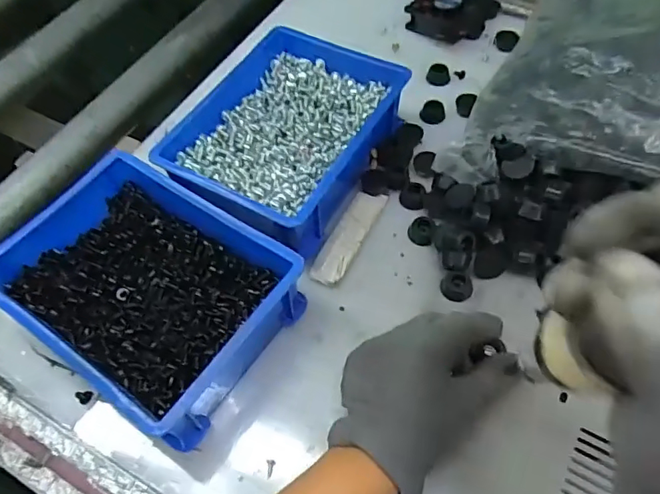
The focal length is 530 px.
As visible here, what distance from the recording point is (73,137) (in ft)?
1.790

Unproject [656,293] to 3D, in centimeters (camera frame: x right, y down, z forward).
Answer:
(9.0, 1.3, 14.5)

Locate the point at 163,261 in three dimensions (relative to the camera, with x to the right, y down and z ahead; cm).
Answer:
(-13.0, 1.1, 41.3)

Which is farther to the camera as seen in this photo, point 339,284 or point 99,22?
point 99,22

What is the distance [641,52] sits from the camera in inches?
16.37

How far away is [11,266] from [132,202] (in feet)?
0.326

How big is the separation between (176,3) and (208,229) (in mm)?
498

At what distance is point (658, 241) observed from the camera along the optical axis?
168mm

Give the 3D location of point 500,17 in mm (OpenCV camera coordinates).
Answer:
(188, -253, 582)

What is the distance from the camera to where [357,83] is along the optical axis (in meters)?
0.486

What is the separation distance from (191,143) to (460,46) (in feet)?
1.008

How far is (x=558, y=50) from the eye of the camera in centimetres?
44.5

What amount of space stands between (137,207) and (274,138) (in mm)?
129

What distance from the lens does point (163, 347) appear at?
1.213 ft

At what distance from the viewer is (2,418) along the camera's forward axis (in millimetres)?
375

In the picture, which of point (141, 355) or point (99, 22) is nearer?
point (141, 355)

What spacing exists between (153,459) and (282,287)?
14.4 centimetres

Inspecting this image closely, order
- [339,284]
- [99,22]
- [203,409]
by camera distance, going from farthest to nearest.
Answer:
1. [99,22]
2. [339,284]
3. [203,409]

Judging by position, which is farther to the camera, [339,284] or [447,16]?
[447,16]

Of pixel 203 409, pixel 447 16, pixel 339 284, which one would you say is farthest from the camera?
pixel 447 16

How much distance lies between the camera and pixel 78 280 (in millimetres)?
396

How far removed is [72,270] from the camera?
1.302 ft

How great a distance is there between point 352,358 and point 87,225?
0.239 meters
